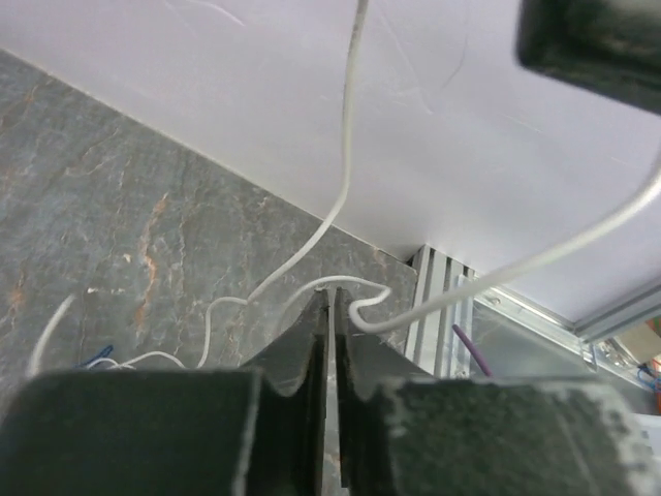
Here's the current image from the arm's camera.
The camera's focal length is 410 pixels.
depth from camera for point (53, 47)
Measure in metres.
0.533 metres
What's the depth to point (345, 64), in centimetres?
45.5 centimetres
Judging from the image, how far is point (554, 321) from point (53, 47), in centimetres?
81.8 centimetres
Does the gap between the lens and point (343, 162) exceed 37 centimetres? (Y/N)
Y
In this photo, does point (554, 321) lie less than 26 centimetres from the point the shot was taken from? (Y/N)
N
